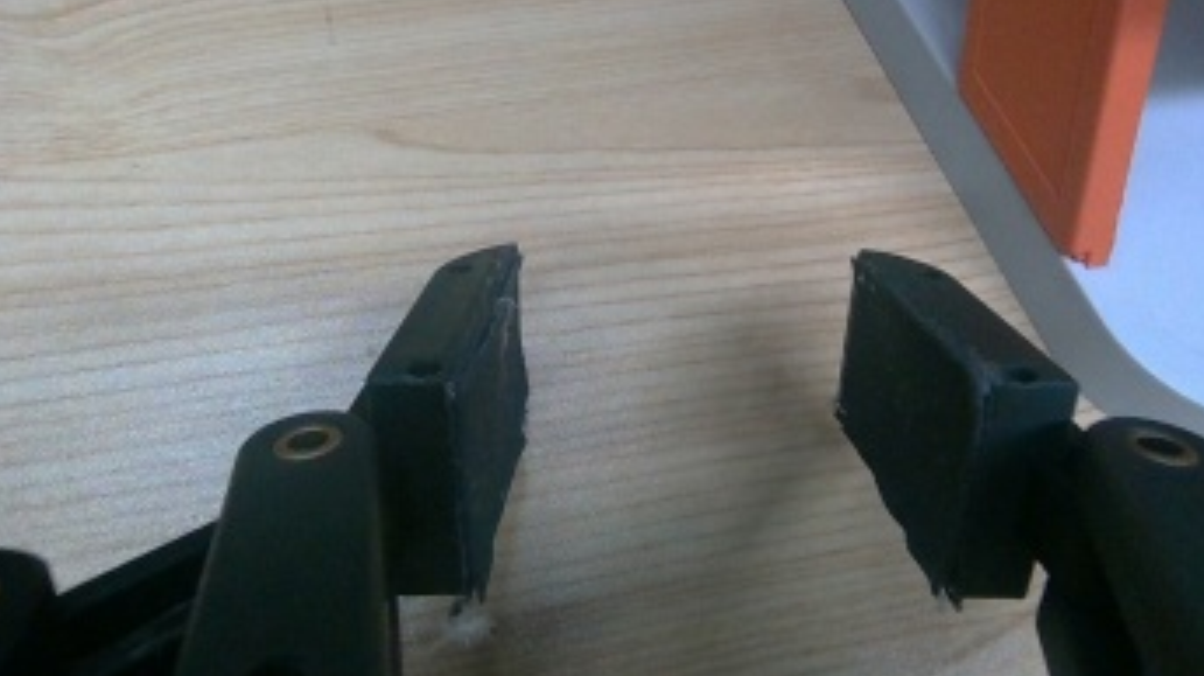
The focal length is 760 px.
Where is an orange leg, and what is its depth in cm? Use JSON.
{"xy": [1072, 40], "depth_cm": 11.1}
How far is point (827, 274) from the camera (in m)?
0.126
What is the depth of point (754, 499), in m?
0.106
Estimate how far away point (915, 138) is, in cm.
14.4
